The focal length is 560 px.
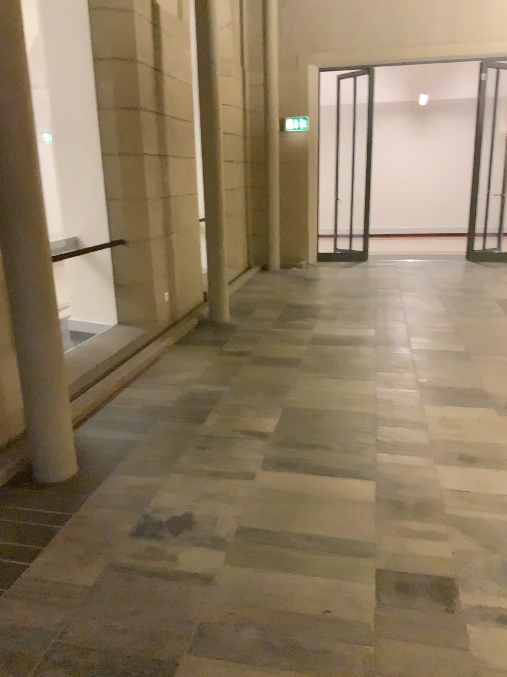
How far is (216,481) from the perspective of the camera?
9.41 ft

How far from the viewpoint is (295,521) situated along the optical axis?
99.6 inches

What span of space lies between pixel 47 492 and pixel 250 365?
2.09 metres

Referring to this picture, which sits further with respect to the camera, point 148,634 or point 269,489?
point 269,489

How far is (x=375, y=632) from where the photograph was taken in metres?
1.90

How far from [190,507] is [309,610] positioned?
830 mm

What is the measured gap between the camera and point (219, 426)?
138 inches

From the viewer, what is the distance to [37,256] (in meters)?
2.68

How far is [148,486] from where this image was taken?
283cm

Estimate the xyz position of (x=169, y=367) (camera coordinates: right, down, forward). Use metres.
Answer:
(-0.67, 0.29, 4.53)

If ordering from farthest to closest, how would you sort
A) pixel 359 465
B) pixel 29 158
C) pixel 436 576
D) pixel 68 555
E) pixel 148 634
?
pixel 359 465 > pixel 29 158 > pixel 68 555 > pixel 436 576 > pixel 148 634

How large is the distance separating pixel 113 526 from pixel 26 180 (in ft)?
5.29

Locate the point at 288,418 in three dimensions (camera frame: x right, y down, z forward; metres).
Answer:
(0.23, 0.55, 3.59)

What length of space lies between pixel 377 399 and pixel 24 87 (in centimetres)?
279

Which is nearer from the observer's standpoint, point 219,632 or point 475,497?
point 219,632

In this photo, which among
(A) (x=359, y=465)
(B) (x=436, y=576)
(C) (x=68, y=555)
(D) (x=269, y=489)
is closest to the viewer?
(B) (x=436, y=576)

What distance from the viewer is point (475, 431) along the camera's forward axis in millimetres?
3369

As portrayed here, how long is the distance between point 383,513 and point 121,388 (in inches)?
86.9

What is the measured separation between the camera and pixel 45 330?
2.74m

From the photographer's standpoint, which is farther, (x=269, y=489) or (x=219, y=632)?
(x=269, y=489)

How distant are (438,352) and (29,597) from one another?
3719 mm

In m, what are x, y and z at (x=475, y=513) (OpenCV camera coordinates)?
(1.01, 0.82, 2.54)

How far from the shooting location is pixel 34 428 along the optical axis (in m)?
2.89
